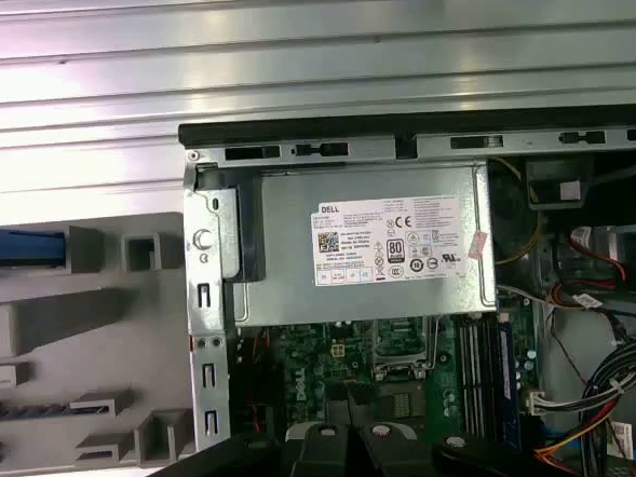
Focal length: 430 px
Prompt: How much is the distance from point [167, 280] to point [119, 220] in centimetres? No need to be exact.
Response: 7 centimeters

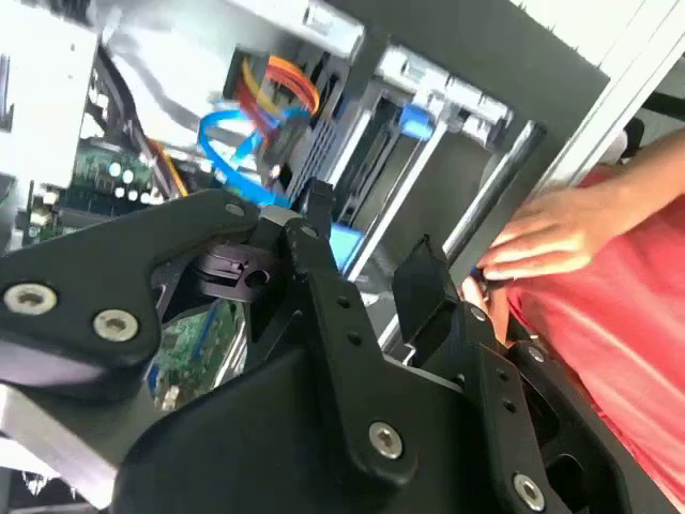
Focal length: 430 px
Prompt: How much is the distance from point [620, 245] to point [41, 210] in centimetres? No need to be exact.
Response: 72 centimeters

